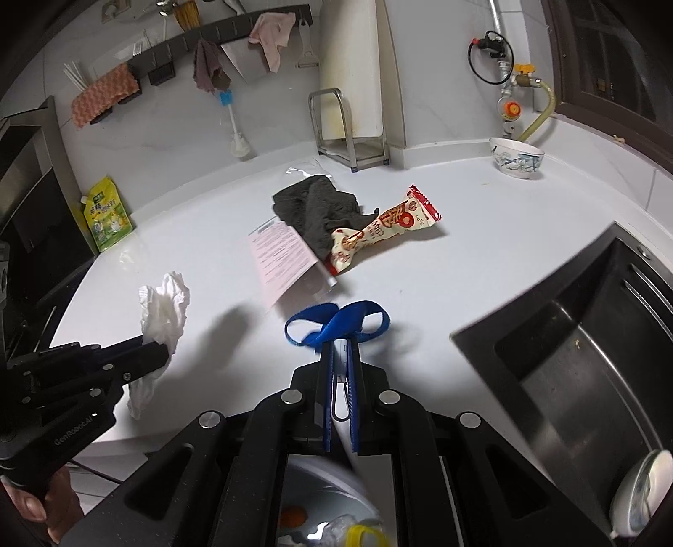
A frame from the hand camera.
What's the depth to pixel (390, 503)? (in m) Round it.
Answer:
Roughly 0.10 m
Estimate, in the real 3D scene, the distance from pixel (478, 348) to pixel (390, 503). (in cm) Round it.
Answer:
Roughly 12 cm
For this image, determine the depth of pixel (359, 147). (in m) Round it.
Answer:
Roughly 0.46 m
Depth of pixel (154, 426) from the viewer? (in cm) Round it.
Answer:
Roughly 14 cm
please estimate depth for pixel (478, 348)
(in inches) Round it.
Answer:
Roughly 6 in
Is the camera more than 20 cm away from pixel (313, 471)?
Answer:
No
